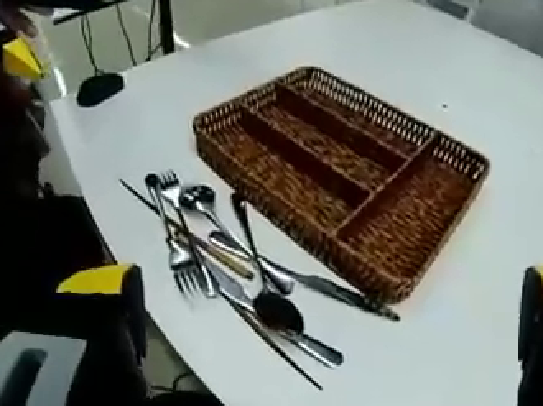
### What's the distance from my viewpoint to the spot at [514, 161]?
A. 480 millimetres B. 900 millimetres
A

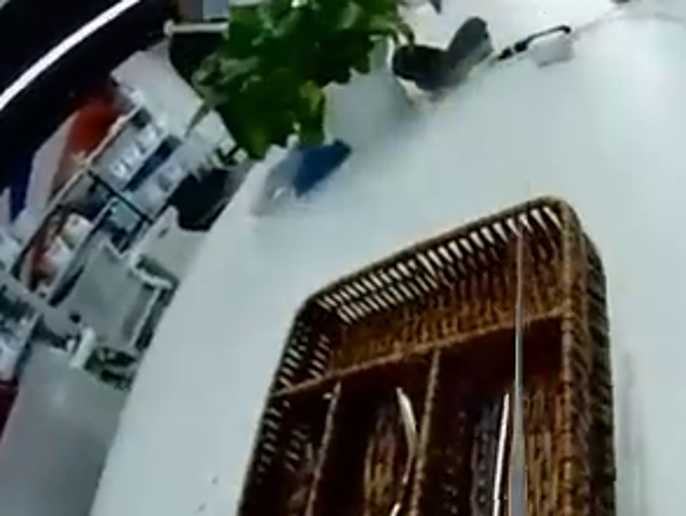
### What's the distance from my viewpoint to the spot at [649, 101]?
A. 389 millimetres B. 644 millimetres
A

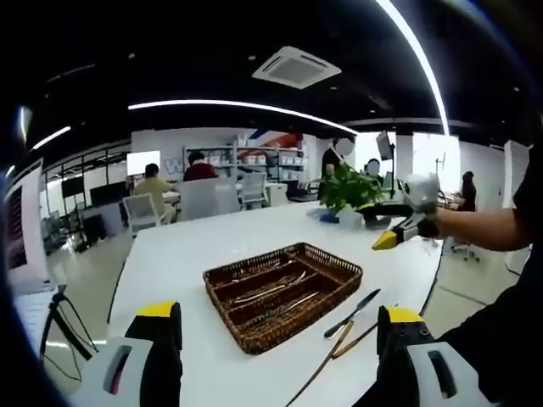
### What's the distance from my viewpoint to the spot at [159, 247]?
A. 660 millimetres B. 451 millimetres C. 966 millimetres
A

